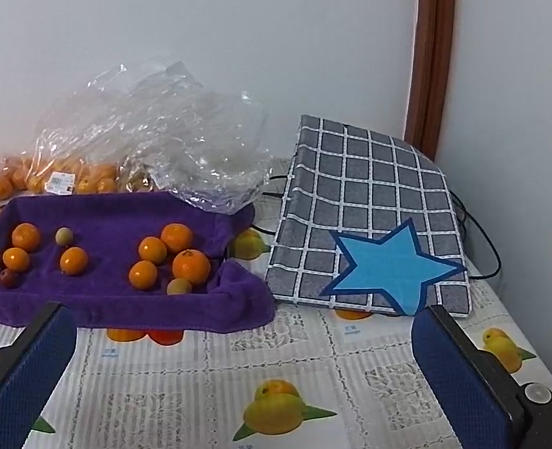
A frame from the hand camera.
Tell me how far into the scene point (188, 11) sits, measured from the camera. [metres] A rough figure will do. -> 0.57
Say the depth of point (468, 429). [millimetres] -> 77
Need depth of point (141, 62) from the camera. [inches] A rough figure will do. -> 24
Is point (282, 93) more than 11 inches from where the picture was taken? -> yes
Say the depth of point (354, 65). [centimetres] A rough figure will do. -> 67
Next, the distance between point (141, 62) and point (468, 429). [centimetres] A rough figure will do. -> 68
